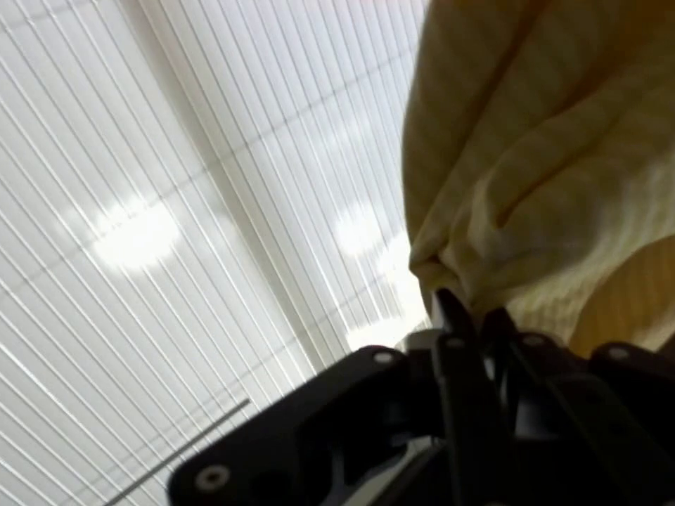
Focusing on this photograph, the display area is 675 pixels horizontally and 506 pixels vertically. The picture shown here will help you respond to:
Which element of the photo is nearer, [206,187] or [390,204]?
[206,187]

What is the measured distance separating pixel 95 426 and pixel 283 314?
31.7cm

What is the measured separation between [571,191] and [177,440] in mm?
848

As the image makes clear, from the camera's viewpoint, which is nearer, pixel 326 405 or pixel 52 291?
pixel 326 405

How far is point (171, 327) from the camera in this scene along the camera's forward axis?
0.790 m

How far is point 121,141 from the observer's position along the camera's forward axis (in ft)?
2.196

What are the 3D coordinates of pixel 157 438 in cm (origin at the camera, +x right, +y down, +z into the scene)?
(-28.1, 29.2, 83.5)

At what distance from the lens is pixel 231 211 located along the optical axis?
2.564 ft

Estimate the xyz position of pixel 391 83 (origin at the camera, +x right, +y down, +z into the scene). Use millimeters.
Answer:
(91, -282, 854)

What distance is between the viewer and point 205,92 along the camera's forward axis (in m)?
0.703

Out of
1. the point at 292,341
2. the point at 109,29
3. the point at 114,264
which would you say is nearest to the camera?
the point at 109,29

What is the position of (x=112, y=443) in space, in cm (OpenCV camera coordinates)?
(-33.3, 28.5, 79.5)

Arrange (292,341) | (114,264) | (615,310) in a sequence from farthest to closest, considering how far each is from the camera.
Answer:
(292,341)
(114,264)
(615,310)

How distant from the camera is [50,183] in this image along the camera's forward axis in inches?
25.34

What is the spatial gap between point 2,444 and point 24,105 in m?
0.436

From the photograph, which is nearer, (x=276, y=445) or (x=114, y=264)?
(x=276, y=445)

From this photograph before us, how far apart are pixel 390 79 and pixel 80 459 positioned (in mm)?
747

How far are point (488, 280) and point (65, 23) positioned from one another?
627 mm

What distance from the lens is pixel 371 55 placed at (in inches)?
32.15

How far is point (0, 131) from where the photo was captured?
23.69 inches

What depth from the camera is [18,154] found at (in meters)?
0.618

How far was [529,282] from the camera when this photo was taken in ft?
0.476

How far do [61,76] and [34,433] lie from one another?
468 mm
